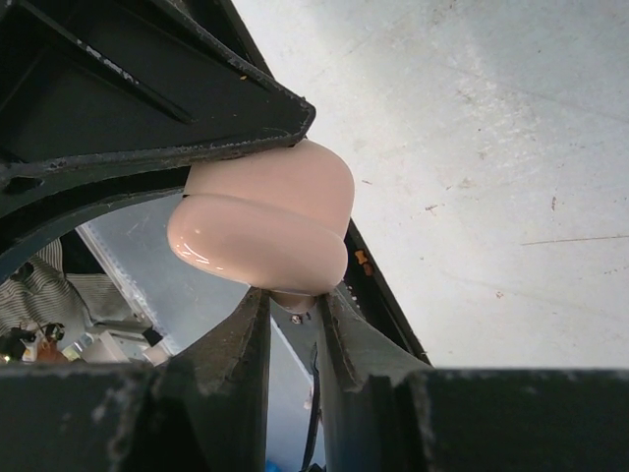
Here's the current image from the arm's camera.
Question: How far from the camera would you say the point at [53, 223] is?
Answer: Around 5 in.

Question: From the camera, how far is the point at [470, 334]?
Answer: 10 in from the camera.

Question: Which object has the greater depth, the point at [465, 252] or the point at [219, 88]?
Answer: The point at [465, 252] is the farther one.

